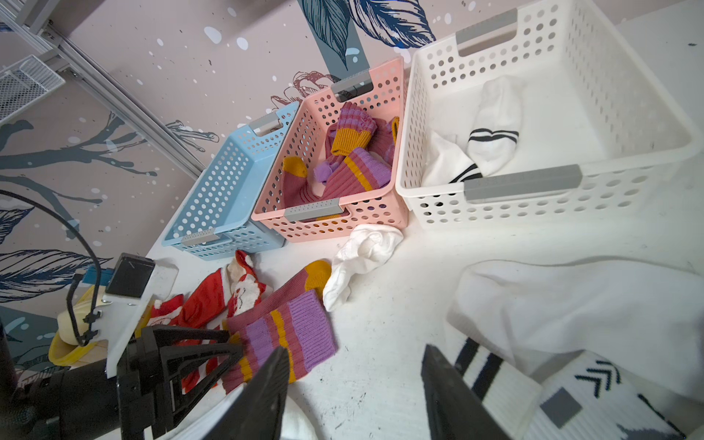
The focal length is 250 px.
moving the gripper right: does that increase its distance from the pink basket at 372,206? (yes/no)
no
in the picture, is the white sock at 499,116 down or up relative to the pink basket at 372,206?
up
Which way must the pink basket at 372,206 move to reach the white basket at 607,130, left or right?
right
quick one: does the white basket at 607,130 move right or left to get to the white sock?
left
